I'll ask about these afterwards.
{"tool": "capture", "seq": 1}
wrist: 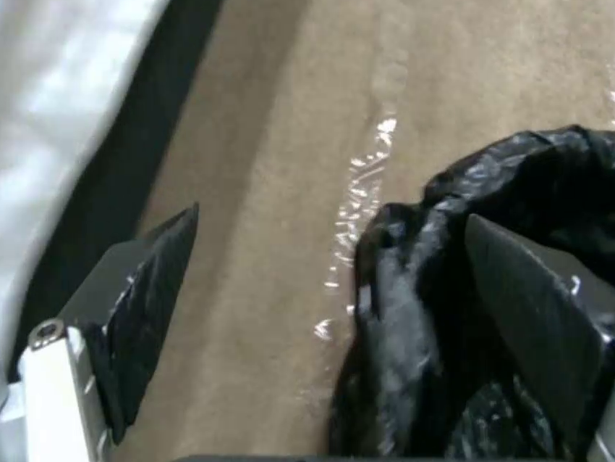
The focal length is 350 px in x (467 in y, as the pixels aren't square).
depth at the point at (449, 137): 53.5 cm.
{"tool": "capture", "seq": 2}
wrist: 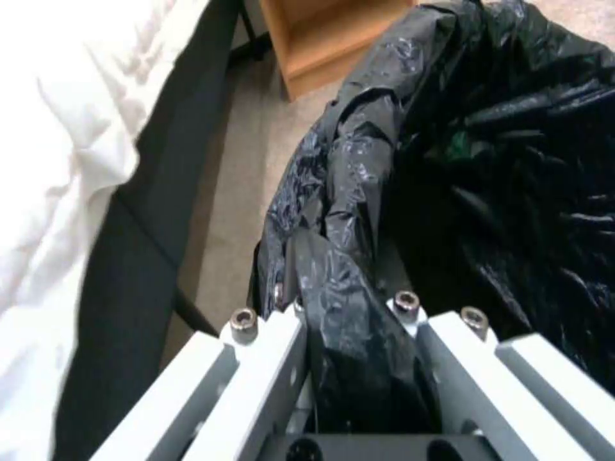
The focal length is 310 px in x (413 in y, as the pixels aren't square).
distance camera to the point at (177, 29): 46.0 cm.
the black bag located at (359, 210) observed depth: 10.4 cm.
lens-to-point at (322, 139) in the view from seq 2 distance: 13.9 cm.
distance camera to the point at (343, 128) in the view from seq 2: 12.5 cm.
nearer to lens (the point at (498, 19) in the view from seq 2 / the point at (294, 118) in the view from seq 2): The point at (498, 19) in the view from seq 2.
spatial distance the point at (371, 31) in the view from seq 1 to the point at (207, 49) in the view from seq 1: 27.9 cm.
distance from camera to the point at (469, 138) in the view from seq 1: 53.4 cm.
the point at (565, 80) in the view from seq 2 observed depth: 16.0 cm.
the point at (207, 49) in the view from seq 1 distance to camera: 59.5 cm.
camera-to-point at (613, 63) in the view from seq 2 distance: 15.1 cm.
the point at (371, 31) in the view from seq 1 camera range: 59.5 cm.
